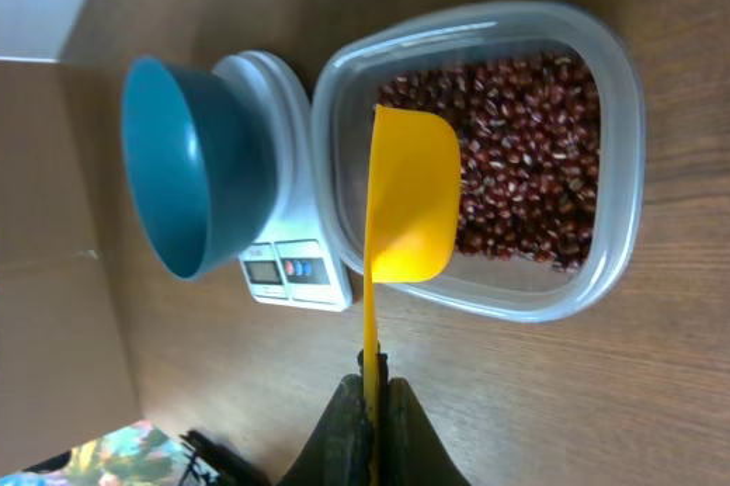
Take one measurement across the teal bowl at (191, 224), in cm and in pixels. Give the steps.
Physical span ≈ 16.0 cm
Edges: (143, 58), (239, 252)
Span in the image = √((239 - 143)² + (252 - 58)²) = 216 px
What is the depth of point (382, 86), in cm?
25.7
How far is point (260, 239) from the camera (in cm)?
42.4
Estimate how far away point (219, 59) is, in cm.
46.4
